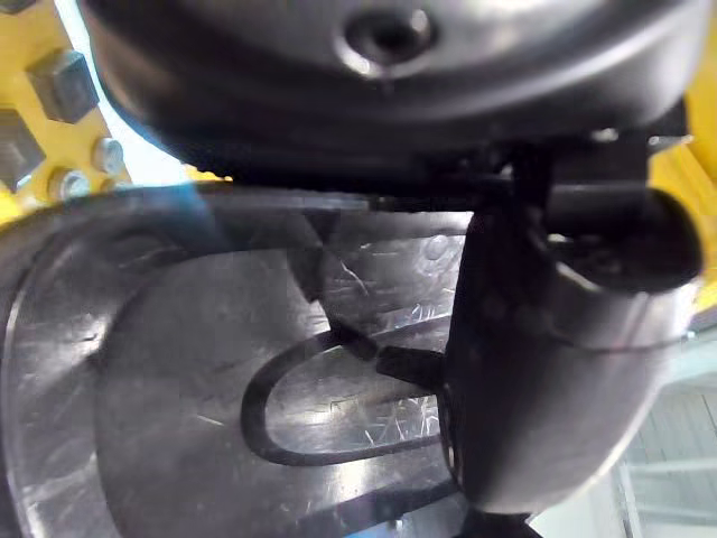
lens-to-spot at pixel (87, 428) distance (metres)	0.083
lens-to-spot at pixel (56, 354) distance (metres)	0.072
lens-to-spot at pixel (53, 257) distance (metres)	0.063
